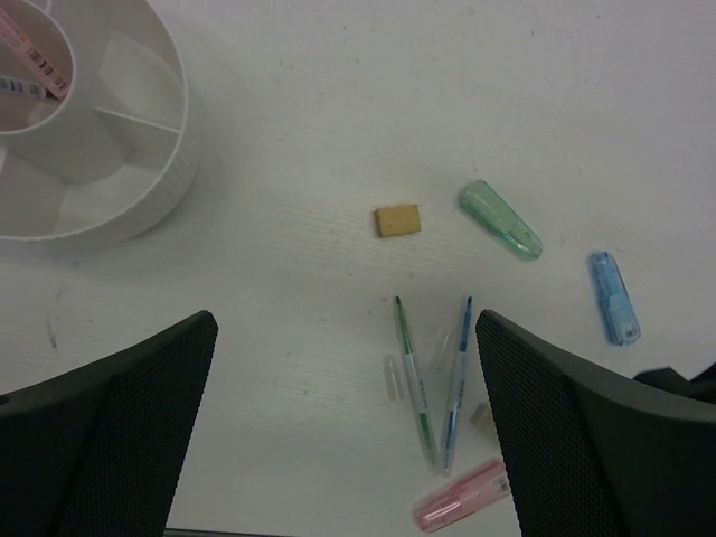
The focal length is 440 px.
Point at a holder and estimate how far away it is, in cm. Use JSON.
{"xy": [145, 213], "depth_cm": 24.1}
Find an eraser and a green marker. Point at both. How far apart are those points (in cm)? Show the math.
Eraser: pixel (396, 220), depth ≈ 33.6 cm
Green marker: pixel (500, 218), depth ≈ 35.7 cm
Offset in the image plane ≈ 8.7 cm
Depth offset = 35.7 - 33.6 = 2.1 cm
Straight-line distance = √(offset in the image plane² + depth offset²) = √(8.7² + 2.1²) = 8.9 cm
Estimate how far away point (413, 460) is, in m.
0.346
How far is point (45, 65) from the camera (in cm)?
20.5
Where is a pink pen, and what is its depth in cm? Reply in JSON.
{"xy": [28, 56], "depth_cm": 20.0}
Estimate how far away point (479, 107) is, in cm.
36.9
